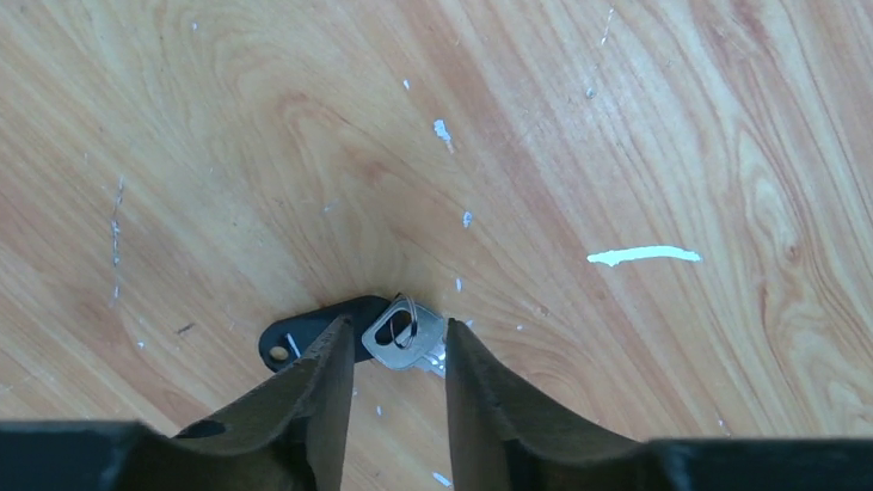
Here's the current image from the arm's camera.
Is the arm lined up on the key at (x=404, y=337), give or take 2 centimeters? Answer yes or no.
yes
